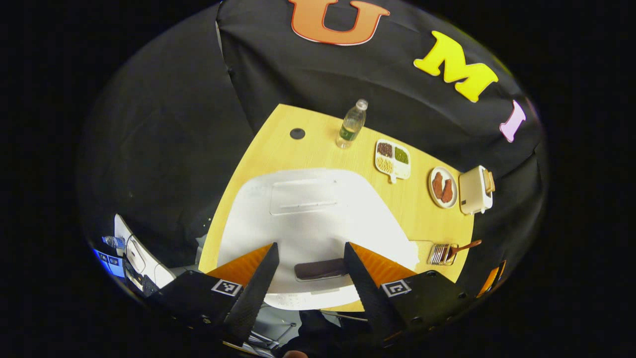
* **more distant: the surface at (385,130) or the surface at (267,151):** The surface at (385,130)
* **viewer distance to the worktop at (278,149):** 467 millimetres
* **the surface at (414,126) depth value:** 601 millimetres
